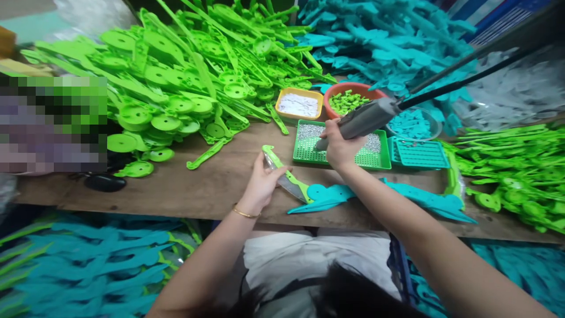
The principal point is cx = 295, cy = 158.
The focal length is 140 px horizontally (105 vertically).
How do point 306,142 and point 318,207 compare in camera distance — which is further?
point 306,142

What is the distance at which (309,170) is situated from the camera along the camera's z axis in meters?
0.359

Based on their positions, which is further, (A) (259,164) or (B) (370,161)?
(B) (370,161)

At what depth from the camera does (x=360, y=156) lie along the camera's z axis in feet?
1.236

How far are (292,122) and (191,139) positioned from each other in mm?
270

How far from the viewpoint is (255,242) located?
421 mm

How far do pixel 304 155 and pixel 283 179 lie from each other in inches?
3.88

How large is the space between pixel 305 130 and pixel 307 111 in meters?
0.071

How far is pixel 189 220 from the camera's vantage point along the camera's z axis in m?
0.632

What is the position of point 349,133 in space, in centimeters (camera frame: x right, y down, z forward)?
(8.6, -5.3, 22.1)

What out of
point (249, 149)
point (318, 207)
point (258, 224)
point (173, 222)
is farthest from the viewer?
point (173, 222)

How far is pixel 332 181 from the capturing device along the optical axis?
1.158 feet

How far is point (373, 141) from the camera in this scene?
38.4cm

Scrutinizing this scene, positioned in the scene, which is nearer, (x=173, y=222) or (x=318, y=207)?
(x=318, y=207)

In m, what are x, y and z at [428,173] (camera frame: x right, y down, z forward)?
(0.371, 0.053, 0.389)

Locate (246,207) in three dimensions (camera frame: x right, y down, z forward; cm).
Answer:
(-8.3, 10.9, 23.5)

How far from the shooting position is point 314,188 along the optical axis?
0.985 ft

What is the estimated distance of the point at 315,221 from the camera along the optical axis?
30.6cm

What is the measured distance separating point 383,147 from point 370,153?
37mm

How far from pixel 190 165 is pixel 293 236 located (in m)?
0.387

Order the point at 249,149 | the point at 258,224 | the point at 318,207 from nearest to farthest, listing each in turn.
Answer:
1. the point at 318,207
2. the point at 249,149
3. the point at 258,224

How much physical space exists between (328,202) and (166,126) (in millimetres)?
373

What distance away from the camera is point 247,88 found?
283mm
